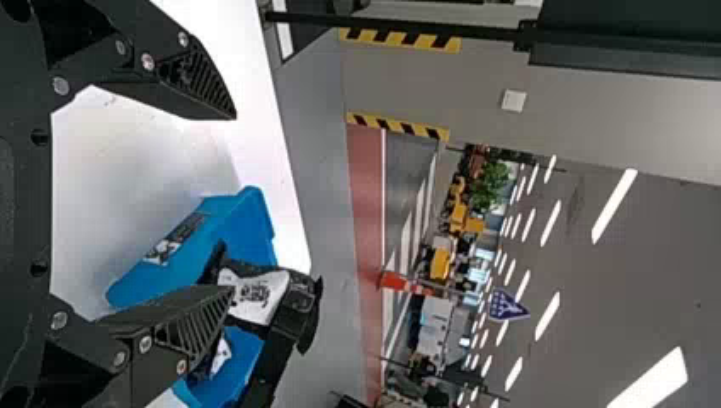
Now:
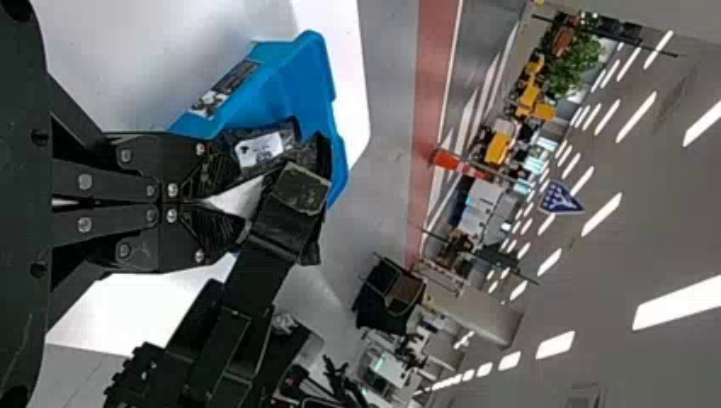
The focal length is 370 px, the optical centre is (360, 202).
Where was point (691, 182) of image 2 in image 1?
[610, 274]
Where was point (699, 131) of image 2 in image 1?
[601, 229]
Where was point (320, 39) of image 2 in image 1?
[259, 192]
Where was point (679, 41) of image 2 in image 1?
[563, 160]
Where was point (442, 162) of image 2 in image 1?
[390, 283]
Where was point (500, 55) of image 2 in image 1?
[426, 182]
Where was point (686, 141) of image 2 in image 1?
[594, 239]
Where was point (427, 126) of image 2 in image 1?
[370, 251]
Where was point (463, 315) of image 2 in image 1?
out of view
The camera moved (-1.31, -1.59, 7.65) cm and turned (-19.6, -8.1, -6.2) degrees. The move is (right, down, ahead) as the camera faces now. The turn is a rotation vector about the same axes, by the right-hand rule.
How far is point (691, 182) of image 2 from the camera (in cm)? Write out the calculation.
Match in image 1: (610, 274)
Lens distortion: small
Without the rotation = (610, 274) rotated by (19.6, 8.1, 6.2) degrees = (685, 179)
Parallax in x = 685 - 691 = -6 px, too small to triangulate
Estimated depth ≈ 371.9 cm
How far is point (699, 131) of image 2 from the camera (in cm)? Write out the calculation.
Match in image 1: (601, 229)
Lens distortion: small
Without the rotation = (601, 229) rotated by (19.6, 8.1, 6.2) degrees = (693, 129)
Parallax in x = 693 - 699 = -6 px, too small to triangulate
Estimated depth ≈ 402.3 cm
